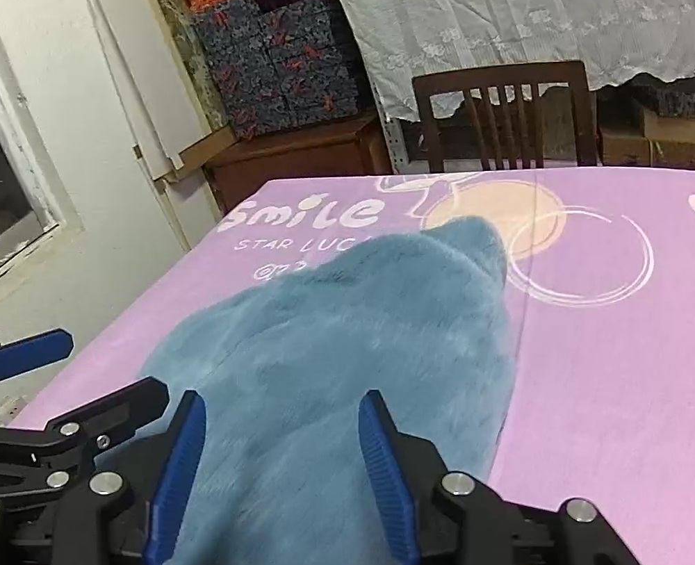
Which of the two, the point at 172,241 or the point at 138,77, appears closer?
the point at 138,77

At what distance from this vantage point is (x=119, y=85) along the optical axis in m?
1.046

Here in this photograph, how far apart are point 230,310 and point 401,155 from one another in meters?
1.035

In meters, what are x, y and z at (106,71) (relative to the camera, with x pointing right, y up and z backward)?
(-0.682, 0.639, -1.011)

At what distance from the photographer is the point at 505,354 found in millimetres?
207

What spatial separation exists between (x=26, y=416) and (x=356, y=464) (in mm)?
365

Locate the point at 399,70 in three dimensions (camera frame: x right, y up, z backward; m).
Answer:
(0.136, 0.491, -0.912)

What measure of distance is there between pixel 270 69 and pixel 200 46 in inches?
11.29

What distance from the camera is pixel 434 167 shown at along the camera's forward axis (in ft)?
2.546

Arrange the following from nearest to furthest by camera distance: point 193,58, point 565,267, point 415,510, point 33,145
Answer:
point 415,510 → point 565,267 → point 33,145 → point 193,58

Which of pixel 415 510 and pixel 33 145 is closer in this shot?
pixel 415 510

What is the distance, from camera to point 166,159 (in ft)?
3.963

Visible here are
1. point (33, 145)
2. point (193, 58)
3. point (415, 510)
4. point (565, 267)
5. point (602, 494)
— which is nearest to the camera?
point (415, 510)

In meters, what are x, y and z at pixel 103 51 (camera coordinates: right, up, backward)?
(-0.689, 0.704, -0.984)

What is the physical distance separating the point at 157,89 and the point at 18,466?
1311 mm

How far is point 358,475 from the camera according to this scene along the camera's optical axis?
0.139m

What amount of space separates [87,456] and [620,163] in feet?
3.737

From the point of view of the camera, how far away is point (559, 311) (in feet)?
0.956

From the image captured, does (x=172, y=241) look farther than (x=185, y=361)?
Yes

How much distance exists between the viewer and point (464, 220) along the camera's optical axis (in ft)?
0.869

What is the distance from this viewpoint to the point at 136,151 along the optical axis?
114.6 cm

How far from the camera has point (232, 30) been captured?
3.836 ft

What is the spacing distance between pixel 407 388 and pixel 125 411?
110 millimetres
